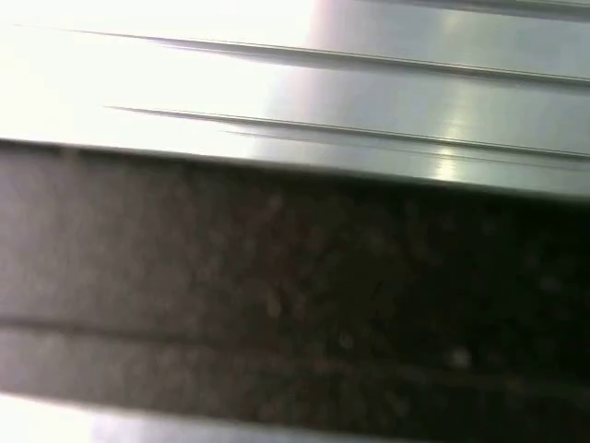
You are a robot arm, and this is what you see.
In this image, the depth of point [22, 53] is roughly 184 mm.
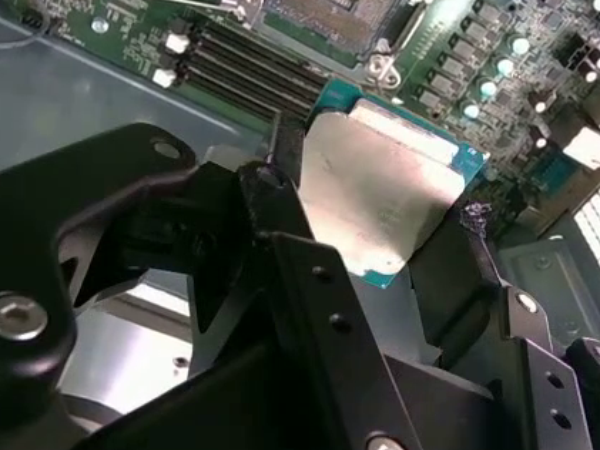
In this image, the depth of point [357, 245] is roughly 153 mm.
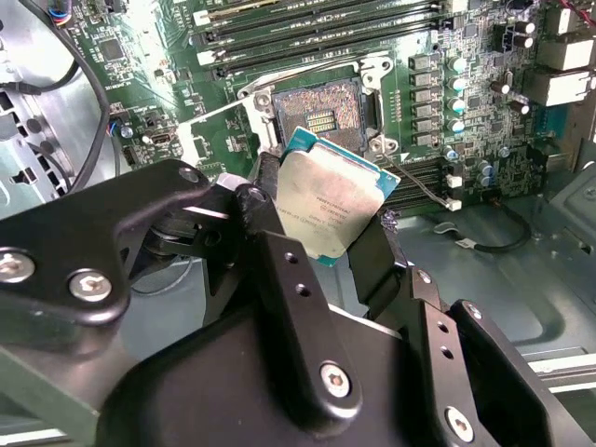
In this image, the depth of point [364, 358] is roughly 78 mm.
